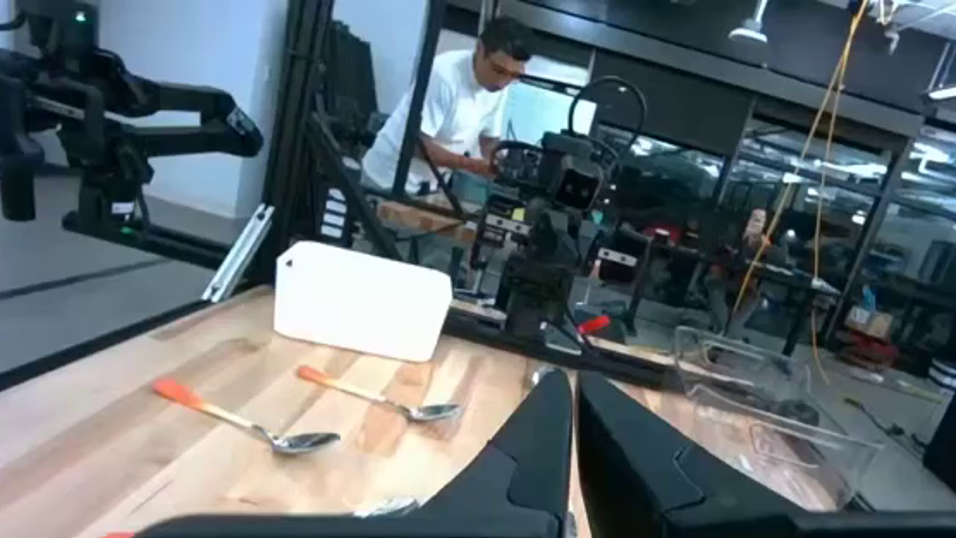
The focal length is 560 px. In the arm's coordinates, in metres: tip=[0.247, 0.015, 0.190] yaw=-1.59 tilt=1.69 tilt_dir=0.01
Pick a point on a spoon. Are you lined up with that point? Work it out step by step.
Spoon: at (289, 446)
Where the gripper would land if it went straight down: below the image
Error right in the image: about -0.131 m
Error up in the image: about 0.253 m
Image right, in the arm's axes = (cos(yaw), sin(yaw)) = (cos(-1.59), sin(-1.59)) = (-0.019, -1.000)
Image up, in the arm's axes = (-sin(yaw), cos(yaw)) = (1.000, -0.019)
Move = error right * image right + error up * image up = -0.131 * (-0.019, -1.000) + 0.253 * (1.000, -0.019) = (0.255, 0.126) m
Goal = tip + move = (0.247, 0.015) + (0.255, 0.126) = (0.502, 0.141) m
Length of the move = sqrt(0.255^2 + 0.126^2) = 0.284 m
Lined up (within 0.02 m)? 0.284 >= 0.02, so no
